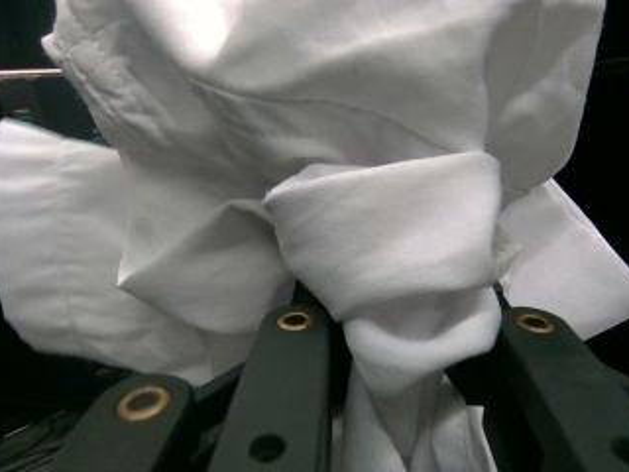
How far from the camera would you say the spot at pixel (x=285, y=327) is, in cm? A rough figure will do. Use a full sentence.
Relative to the camera, the spot at pixel (x=285, y=327) sits at a depth of 7 cm.
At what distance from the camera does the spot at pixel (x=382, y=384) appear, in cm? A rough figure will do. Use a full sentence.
The range from the camera to the spot at pixel (x=382, y=384) is 7 cm.
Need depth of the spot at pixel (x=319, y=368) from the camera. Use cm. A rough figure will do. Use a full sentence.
The spot at pixel (x=319, y=368) has a depth from the camera of 6 cm.
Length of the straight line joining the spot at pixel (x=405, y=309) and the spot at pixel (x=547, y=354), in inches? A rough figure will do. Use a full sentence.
The spot at pixel (x=547, y=354) lies at a distance from the spot at pixel (x=405, y=309) of about 1 in.
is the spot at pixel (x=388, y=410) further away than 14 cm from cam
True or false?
false
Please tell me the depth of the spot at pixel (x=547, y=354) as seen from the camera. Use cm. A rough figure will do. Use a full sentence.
The z-distance from the camera to the spot at pixel (x=547, y=354) is 6 cm.
